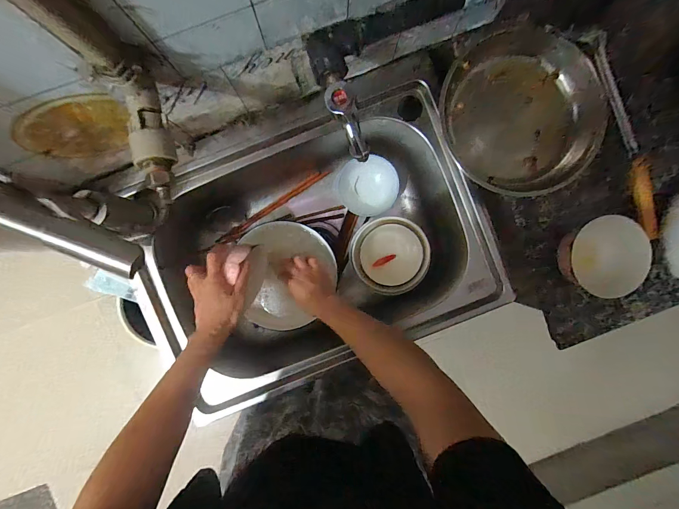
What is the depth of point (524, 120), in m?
0.454
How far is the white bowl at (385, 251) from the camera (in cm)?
62.3
